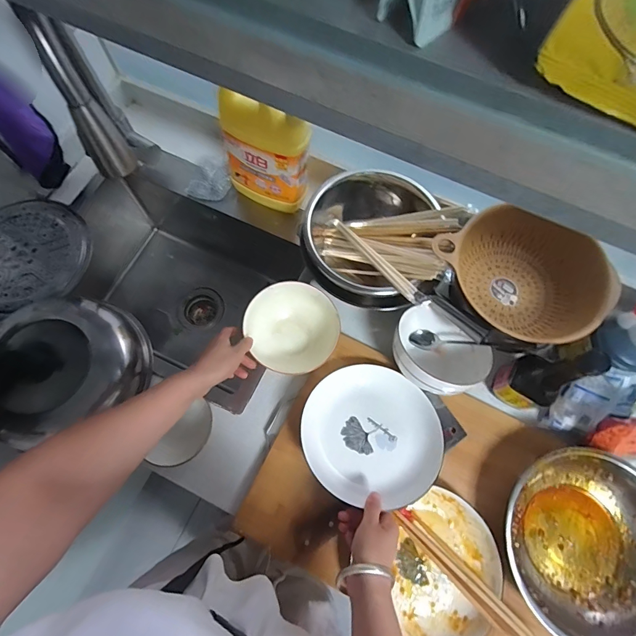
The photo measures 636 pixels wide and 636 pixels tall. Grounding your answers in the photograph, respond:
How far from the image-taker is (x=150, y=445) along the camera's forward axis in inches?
15.66

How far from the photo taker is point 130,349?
605mm

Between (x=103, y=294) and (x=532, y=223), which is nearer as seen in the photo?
(x=532, y=223)

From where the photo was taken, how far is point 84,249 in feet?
2.238

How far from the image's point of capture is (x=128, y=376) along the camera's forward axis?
22.99 inches

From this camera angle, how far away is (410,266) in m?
0.583

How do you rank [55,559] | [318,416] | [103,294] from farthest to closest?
[103,294], [318,416], [55,559]

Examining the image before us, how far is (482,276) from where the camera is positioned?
0.639 m

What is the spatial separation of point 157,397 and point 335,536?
32.2cm

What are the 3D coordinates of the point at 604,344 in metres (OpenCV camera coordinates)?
(0.403, 0.038, 0.519)

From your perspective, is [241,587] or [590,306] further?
[590,306]

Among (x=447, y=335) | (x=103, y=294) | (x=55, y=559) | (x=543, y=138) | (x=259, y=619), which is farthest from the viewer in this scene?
(x=103, y=294)

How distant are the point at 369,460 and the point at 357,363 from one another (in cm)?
14.4

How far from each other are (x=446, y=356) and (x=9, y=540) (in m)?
0.564

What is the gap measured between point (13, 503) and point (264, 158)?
21.11 inches

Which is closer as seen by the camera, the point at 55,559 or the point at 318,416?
the point at 55,559

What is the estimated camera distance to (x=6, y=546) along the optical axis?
258 mm

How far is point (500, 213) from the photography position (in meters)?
0.626

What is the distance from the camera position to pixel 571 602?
50.0 cm

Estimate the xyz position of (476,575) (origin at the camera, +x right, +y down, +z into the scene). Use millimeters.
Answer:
(214, 349, 501)

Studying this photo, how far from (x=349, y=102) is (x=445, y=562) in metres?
0.570

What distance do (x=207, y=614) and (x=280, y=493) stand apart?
0.898 feet

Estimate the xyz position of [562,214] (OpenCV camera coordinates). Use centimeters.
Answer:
(14.7, -6.2, 22.2)
